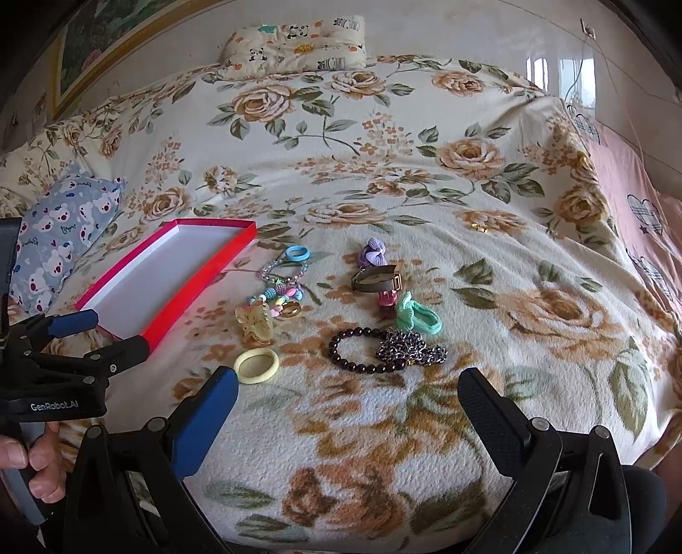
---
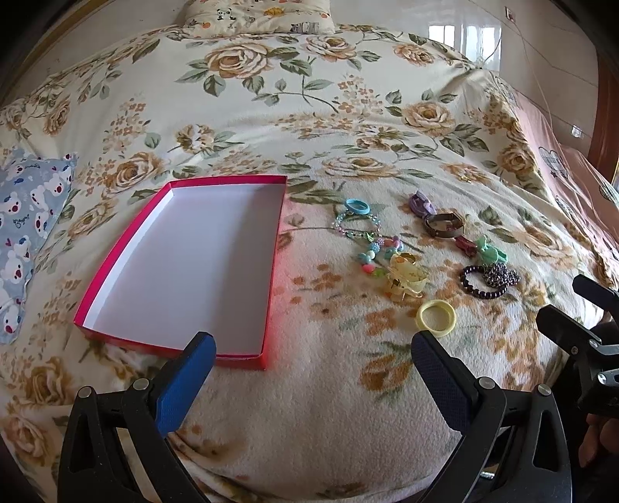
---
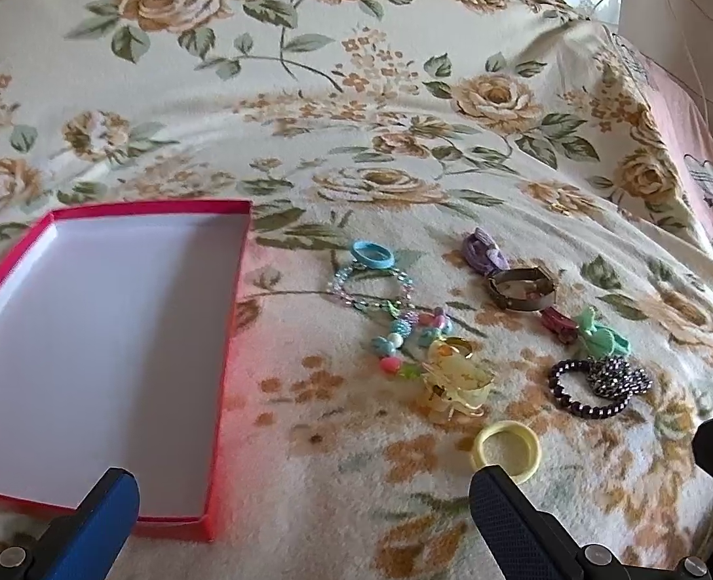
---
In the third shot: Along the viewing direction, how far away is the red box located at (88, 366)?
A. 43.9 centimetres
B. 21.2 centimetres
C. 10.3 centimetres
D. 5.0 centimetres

B.

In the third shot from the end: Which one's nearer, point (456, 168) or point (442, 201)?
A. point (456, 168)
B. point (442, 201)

B.

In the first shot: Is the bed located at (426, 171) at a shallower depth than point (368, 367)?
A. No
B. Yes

A.

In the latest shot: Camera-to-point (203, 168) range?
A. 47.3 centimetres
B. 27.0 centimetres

A.

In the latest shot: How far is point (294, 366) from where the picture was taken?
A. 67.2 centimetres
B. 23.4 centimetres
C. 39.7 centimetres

B.

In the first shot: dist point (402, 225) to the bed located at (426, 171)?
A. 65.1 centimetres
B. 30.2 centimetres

B.

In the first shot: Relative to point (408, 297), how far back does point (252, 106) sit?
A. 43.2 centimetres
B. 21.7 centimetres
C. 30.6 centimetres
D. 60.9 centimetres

C.

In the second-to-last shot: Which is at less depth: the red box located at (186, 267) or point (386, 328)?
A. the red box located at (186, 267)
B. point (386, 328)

B.

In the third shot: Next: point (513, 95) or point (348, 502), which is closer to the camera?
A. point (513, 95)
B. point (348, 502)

B.

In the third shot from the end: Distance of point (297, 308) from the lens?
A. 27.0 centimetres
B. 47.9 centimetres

A.

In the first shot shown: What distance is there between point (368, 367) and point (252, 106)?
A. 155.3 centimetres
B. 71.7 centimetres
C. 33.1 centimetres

B.

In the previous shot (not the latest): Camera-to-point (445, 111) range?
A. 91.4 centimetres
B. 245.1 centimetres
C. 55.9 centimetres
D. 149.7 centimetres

C.

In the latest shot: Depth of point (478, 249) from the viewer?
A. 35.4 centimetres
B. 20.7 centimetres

A.

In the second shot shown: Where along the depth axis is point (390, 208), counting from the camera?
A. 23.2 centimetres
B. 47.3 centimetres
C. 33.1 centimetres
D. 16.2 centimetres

C.

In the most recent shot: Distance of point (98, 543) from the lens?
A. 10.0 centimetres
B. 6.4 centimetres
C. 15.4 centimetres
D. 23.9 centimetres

B.

